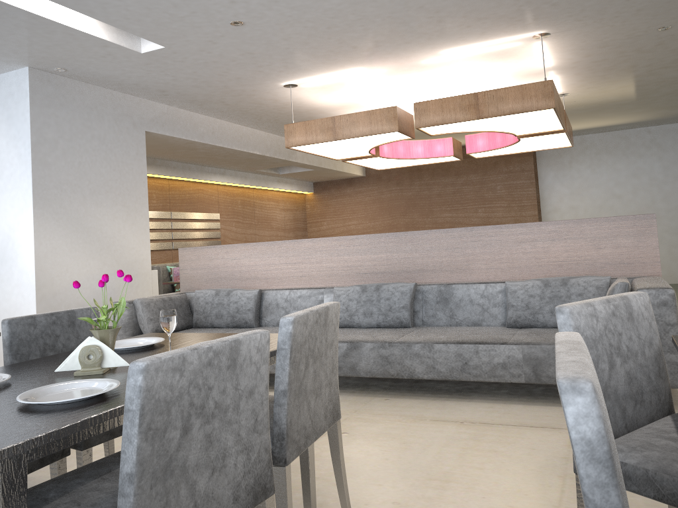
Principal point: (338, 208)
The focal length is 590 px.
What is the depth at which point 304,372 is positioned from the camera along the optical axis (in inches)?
63.9

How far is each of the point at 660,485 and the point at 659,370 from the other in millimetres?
420

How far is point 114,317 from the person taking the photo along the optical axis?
1702 millimetres

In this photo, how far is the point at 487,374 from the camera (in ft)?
10.7

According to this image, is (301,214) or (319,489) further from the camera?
(301,214)

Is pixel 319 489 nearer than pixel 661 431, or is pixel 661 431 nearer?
pixel 661 431

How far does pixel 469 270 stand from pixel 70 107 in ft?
11.6

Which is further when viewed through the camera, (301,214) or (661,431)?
(301,214)

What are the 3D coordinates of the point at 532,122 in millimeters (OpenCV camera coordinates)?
(1698, -754, 5131)

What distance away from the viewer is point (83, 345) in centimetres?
161

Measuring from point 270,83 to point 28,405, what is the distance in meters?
4.52

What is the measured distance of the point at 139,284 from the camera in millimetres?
5475

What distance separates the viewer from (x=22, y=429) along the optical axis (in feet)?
3.58

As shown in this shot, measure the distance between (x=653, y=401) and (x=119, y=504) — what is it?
127 cm

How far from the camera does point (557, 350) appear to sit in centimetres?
88

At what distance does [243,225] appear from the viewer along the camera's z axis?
30.8 feet

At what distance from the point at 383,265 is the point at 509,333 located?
1.17 meters

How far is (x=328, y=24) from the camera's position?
413 cm

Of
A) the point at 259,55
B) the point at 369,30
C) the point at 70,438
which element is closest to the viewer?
the point at 70,438

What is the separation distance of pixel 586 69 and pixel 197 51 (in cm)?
374

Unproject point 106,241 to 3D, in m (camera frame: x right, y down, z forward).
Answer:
(-2.05, 0.30, 5.17)

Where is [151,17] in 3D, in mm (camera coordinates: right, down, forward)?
(-1225, -1244, 3819)

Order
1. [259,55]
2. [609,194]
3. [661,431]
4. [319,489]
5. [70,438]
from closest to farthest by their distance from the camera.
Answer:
1. [70,438]
2. [661,431]
3. [319,489]
4. [259,55]
5. [609,194]
